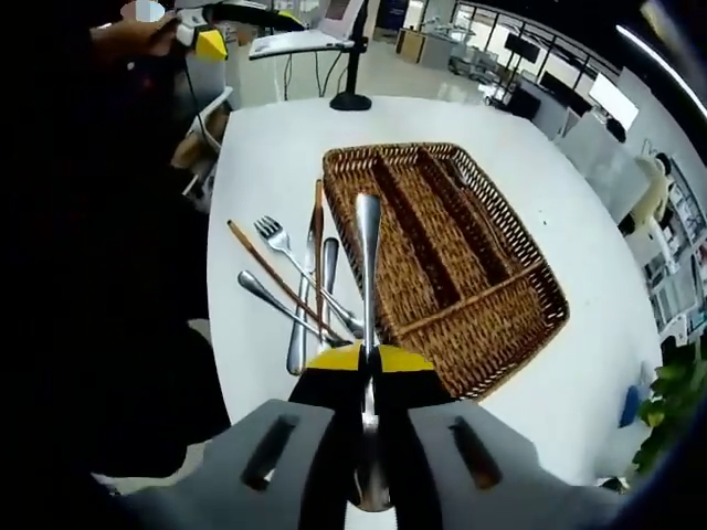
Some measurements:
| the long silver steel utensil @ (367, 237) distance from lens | 14 centimetres |
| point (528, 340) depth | 24 centimetres |
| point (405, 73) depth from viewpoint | 321 centimetres |
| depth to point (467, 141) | 50 centimetres |
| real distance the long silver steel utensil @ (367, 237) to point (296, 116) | 46 centimetres |
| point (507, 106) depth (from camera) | 312 centimetres |
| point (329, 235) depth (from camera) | 30 centimetres |
